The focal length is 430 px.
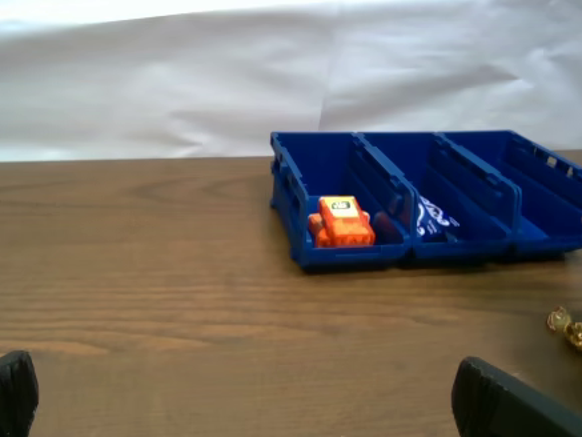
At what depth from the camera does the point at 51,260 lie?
1.246ft

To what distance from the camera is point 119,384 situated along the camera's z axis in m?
0.28

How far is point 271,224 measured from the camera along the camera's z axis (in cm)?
47.2

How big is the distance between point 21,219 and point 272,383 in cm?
33.1

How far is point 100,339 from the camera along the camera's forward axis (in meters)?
0.31

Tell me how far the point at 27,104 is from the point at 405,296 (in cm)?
50.6

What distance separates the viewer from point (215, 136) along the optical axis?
0.60 metres

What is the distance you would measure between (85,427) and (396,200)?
12.09 inches

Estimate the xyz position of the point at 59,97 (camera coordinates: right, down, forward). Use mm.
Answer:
(-299, -156, 524)

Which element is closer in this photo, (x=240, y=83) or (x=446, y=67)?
(x=240, y=83)

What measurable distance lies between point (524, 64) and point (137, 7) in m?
0.53

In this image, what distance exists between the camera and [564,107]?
2.332ft

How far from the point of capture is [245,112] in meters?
0.59

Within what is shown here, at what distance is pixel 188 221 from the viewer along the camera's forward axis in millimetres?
462

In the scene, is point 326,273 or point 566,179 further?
point 566,179

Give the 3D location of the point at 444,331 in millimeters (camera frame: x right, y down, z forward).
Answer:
(120, 90, 359)

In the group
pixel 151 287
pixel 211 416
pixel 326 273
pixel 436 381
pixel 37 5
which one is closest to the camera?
pixel 211 416

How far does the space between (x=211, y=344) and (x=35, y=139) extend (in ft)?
1.36

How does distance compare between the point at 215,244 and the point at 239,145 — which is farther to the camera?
the point at 239,145

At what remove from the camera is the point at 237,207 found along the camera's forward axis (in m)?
0.50

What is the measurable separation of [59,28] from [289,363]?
1.528 feet

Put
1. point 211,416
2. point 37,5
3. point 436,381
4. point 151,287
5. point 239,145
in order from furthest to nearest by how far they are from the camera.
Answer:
point 239,145 → point 37,5 → point 151,287 → point 436,381 → point 211,416

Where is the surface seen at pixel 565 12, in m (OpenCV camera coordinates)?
(0.362, -0.275, 0.626)
